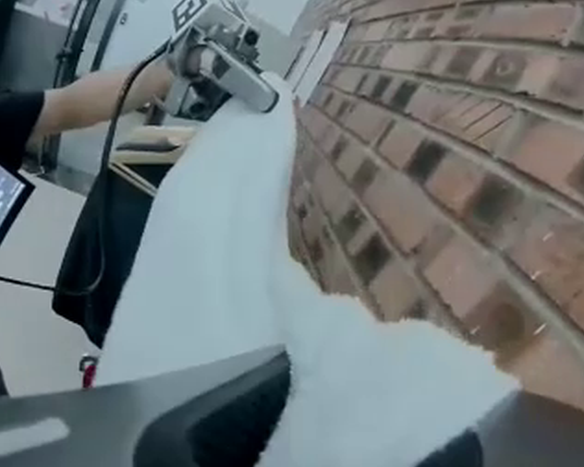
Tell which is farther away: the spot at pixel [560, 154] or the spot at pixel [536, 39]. The farther one is the spot at pixel [536, 39].
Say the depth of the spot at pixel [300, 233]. It's about 48.8 centimeters away.
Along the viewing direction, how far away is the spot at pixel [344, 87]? Roughly 51.4 centimeters.
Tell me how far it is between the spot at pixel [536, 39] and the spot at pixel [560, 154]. 12.3 centimeters or so.
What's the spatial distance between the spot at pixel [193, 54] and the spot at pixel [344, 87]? It's about 33.8 centimeters.
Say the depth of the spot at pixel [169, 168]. Close to 54.7 centimeters.
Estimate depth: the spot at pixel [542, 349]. Its depth is about 12.4 centimeters.
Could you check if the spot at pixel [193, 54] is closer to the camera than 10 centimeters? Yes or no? No
